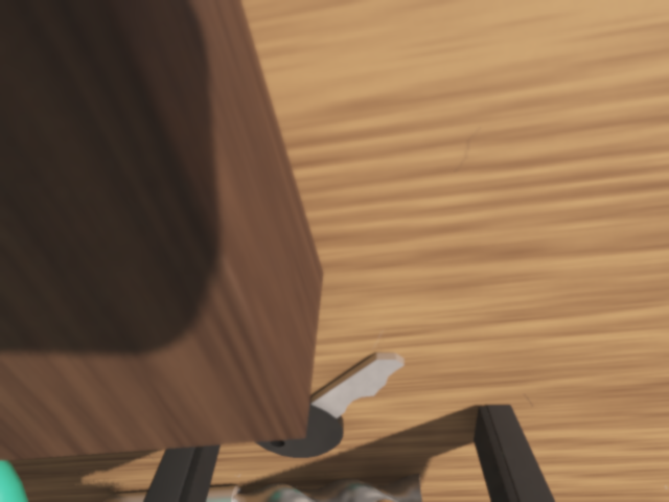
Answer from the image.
- line length the key at (x=335, y=406) to the block at (x=146, y=233): 87mm.
- lens-to-key at (x=335, y=406) distance: 125mm.
- the spot at (x=456, y=104) to the spot at (x=540, y=78) straight line: 13mm.
- the block at (x=146, y=233) depth from viewpoint: 51mm.
- lens-to-spot at (x=457, y=462) distance: 142mm.
- deeper object, the spot at (x=456, y=104) vs the spot at (x=595, y=499): The spot at (x=595, y=499).
